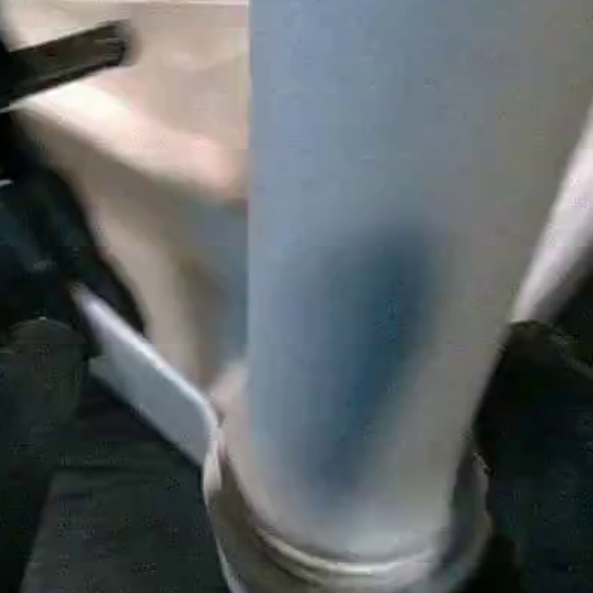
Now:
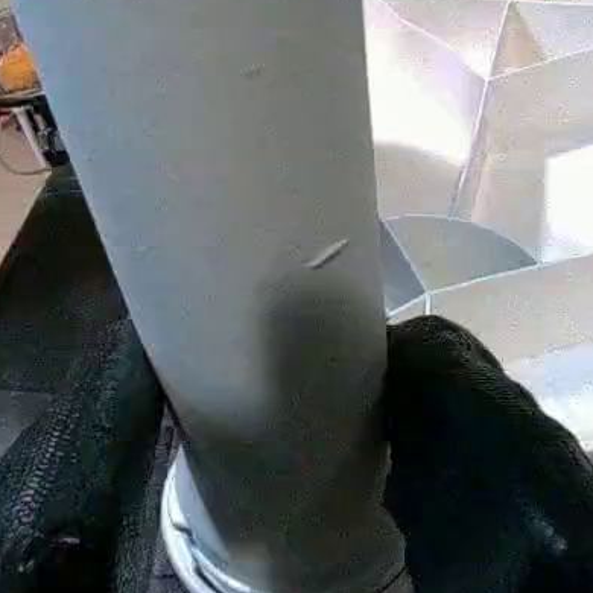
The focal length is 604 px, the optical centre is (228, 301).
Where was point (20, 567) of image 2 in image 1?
on the gripper
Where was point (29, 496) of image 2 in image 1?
on the gripper
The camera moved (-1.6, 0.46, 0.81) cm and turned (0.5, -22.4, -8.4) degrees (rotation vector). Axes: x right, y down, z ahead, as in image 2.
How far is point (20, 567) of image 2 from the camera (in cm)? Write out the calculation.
Same point in image 1: it moves with the camera, so can't triangulate
Estimated depth ≈ 6.0 cm
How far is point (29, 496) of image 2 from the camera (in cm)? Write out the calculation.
Same point in image 1: it moves with the camera, so can't triangulate
Estimated depth ≈ 6.7 cm
